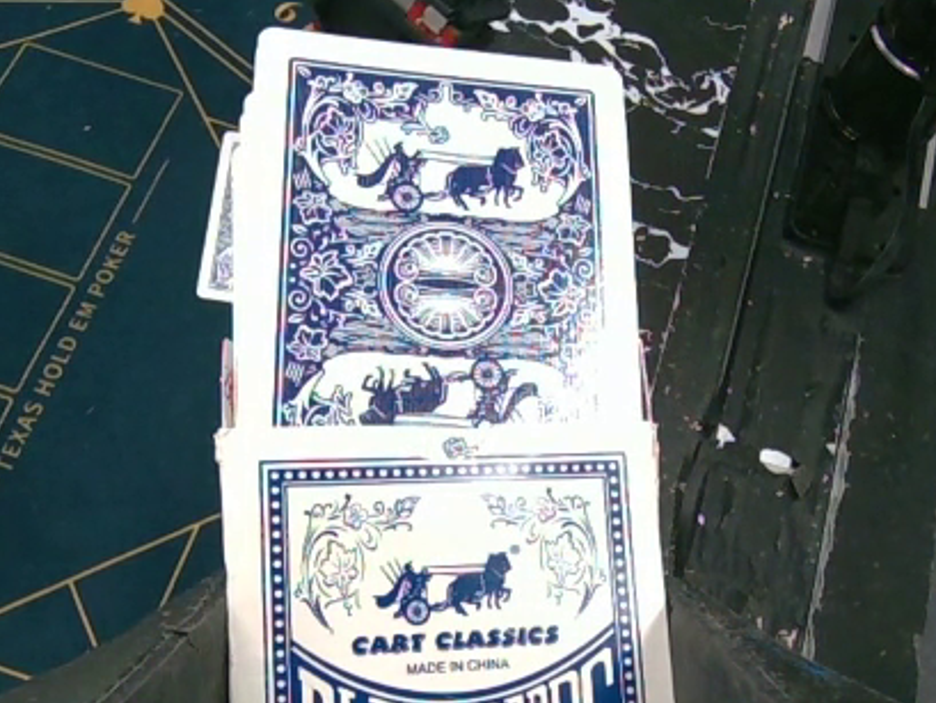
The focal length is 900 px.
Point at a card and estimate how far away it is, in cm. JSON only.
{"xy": [435, 232], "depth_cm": 14.0}
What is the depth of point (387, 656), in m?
0.105
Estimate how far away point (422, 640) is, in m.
0.125
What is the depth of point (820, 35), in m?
0.543
